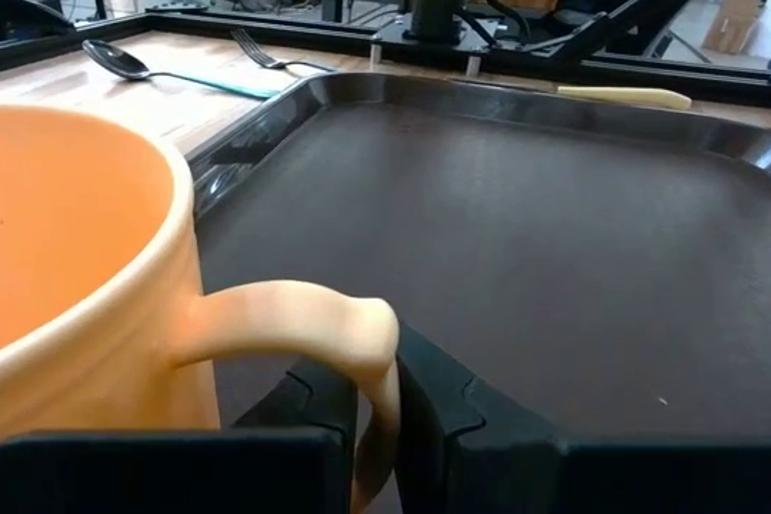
Toward the spoon at column 106, row 54, the orange mug at column 49, row 329 must move in the image in this vertical direction: up.
To line up with the spoon at column 106, row 54, the gripper should sidestep left.
the depth move for the spoon at column 106, row 54 to reach the orange mug at column 49, row 329, relative to the camera, is closer
Best lateral move for the gripper to clear the orange mug at column 49, row 329: right.
